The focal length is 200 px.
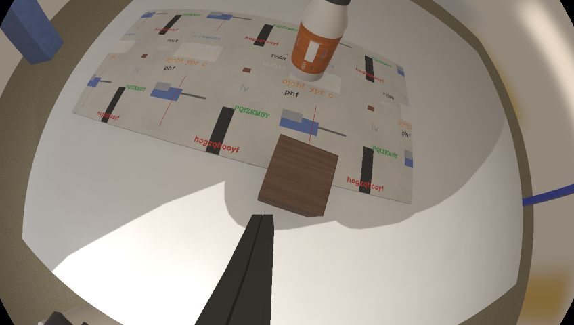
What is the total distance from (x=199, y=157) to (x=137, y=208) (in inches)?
3.42

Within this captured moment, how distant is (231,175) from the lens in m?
0.184

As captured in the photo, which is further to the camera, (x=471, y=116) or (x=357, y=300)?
(x=471, y=116)

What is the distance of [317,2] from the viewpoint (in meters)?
0.134

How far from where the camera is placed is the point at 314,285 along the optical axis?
16.7 cm

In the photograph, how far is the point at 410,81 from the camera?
273 millimetres

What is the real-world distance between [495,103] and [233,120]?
2.636ft

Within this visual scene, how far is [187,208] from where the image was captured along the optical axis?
168 millimetres

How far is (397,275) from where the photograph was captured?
0.181 meters

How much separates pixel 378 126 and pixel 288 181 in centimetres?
15.5

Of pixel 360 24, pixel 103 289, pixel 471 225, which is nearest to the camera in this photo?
pixel 103 289

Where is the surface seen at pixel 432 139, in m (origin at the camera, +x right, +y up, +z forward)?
(0.223, 0.035, 0.245)

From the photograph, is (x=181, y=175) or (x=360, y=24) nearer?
(x=181, y=175)

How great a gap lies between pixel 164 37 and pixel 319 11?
0.767ft

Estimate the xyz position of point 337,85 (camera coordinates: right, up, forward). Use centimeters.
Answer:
(6.4, 9.8, 23.3)

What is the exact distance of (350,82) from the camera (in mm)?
239

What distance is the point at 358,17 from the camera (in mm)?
305
